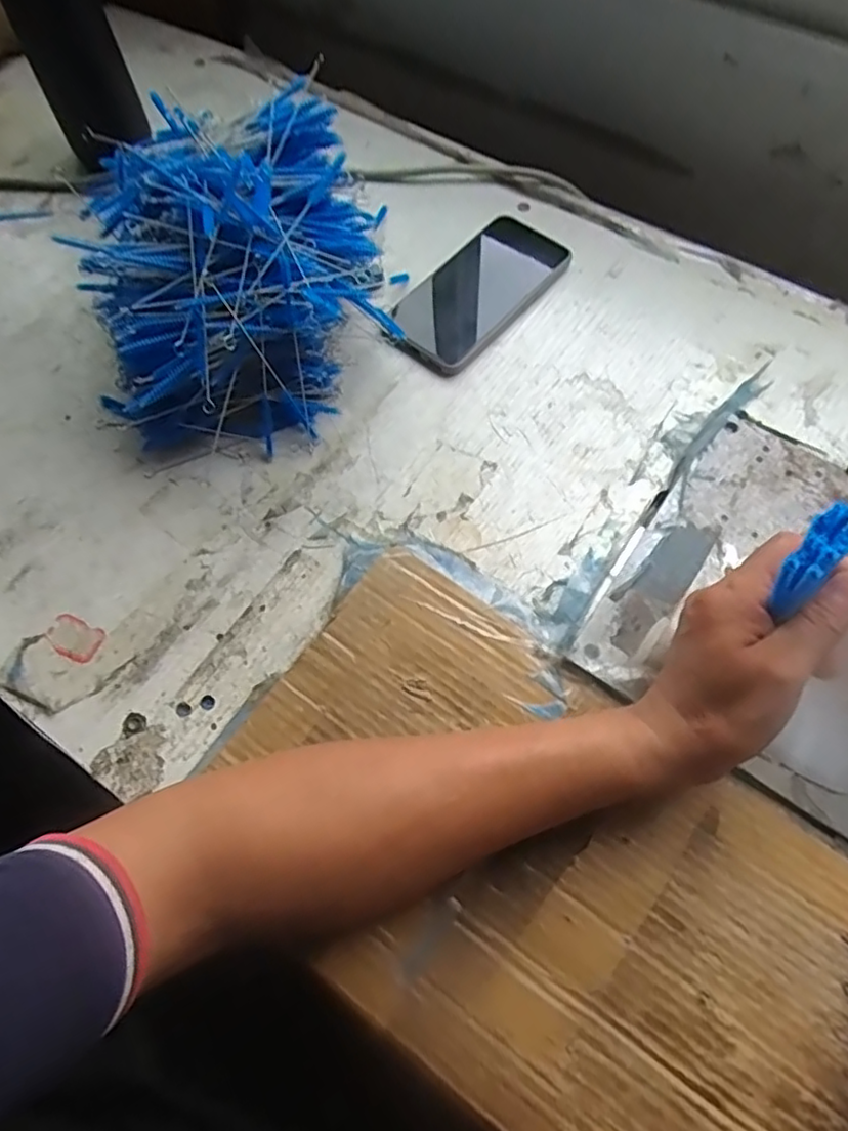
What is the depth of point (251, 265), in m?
0.40
